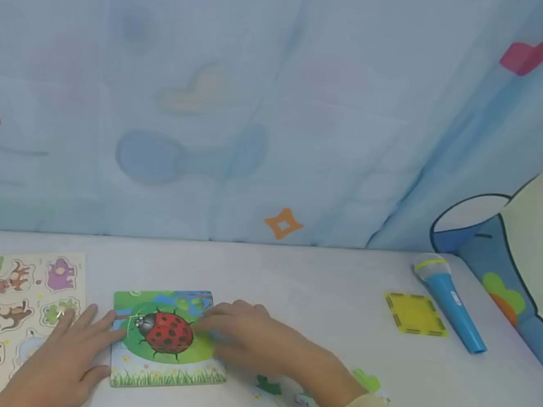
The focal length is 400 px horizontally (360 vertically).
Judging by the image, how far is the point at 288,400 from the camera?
54.1 centimetres

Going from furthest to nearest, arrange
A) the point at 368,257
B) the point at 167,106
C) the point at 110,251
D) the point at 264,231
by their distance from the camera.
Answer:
the point at 368,257 → the point at 264,231 → the point at 110,251 → the point at 167,106

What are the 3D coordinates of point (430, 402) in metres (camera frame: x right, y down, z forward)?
(0.201, 0.290, 0.605)

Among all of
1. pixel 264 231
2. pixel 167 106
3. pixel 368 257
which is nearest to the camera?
pixel 167 106

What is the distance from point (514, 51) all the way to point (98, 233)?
653 mm

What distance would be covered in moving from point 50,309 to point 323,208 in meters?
0.451

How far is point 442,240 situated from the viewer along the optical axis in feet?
2.721

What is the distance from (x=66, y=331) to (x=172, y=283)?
0.180 meters

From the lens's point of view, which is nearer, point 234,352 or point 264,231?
point 234,352

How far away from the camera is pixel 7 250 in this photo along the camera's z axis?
57.3 cm

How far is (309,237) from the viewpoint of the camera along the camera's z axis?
75.6 centimetres

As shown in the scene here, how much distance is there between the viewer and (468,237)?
2.715ft

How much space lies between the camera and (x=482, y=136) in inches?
25.88

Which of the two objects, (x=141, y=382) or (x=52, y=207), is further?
(x=52, y=207)

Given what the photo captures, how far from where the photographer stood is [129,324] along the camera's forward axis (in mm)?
546

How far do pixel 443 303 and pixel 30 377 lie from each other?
0.616m

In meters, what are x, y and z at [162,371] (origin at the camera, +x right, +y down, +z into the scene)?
(-0.140, 0.241, 0.514)

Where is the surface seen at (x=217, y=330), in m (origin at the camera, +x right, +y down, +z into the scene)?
(-0.075, 0.193, 0.554)

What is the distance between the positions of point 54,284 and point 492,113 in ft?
2.239

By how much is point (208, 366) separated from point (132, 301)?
148 mm

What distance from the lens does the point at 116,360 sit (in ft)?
1.655

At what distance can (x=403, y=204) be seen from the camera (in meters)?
0.730
